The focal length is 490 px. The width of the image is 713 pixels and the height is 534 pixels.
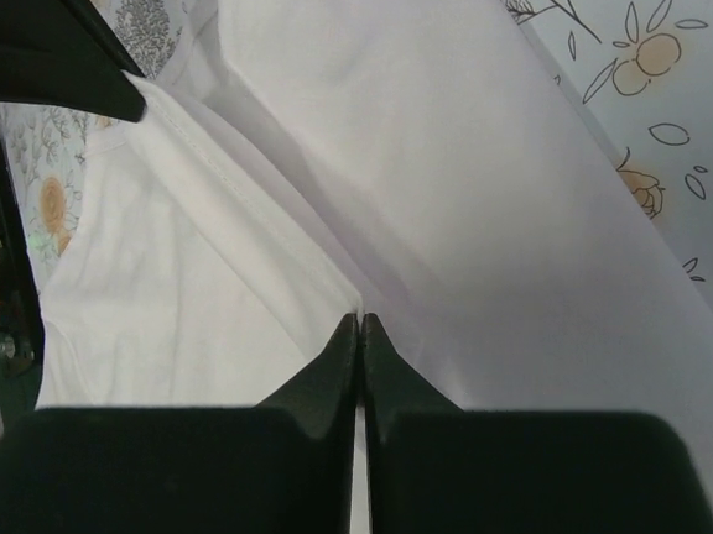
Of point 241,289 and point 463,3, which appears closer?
point 463,3

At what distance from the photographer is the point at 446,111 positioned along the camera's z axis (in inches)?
6.27

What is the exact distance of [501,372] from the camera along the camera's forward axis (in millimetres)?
153

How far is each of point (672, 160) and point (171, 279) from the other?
9.12 inches

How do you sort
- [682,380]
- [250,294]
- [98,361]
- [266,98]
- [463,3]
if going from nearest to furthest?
[682,380] < [463,3] < [266,98] < [250,294] < [98,361]

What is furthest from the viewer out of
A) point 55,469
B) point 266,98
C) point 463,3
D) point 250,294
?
point 250,294

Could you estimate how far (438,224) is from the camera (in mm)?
163

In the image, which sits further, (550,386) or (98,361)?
(98,361)

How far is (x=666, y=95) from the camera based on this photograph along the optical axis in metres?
0.124

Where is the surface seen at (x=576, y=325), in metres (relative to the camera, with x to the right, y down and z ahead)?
(0.064, 0.017, 0.140)

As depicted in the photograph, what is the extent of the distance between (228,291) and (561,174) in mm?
158

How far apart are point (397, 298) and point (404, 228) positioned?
0.083ft

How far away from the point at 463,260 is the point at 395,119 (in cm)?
5.5

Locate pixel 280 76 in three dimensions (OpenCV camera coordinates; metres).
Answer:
(-0.031, -0.077, 0.195)

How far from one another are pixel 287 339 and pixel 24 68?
5.44 inches

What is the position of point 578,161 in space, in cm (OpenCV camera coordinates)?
(6.4, -3.0, 13.8)

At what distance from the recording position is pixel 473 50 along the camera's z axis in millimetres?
152

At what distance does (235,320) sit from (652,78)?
0.189 m

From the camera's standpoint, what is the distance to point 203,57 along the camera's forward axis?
0.766 ft

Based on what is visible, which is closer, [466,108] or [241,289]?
[466,108]

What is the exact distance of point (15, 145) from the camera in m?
0.377

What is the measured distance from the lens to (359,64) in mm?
174

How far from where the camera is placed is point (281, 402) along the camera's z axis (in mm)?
81
